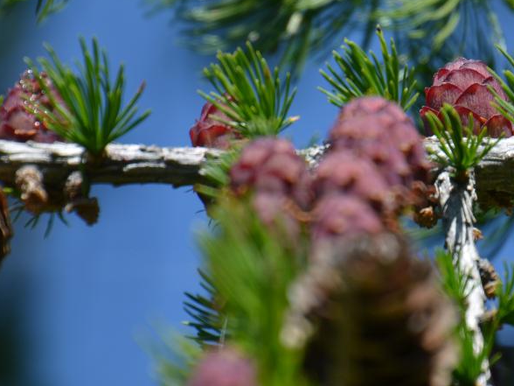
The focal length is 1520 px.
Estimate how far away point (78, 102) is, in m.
0.244
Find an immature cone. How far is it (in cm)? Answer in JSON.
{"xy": [382, 139], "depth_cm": 21.3}
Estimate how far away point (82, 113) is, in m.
0.244
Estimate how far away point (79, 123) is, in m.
0.244
